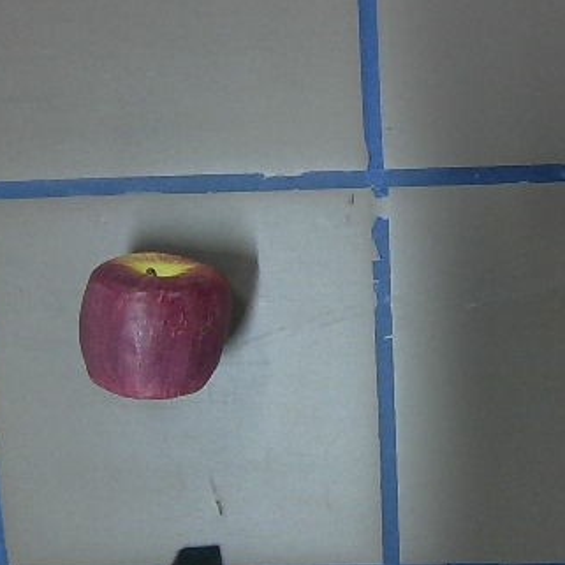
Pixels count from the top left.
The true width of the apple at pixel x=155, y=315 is seven centimetres.
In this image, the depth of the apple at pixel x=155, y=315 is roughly forty centimetres.
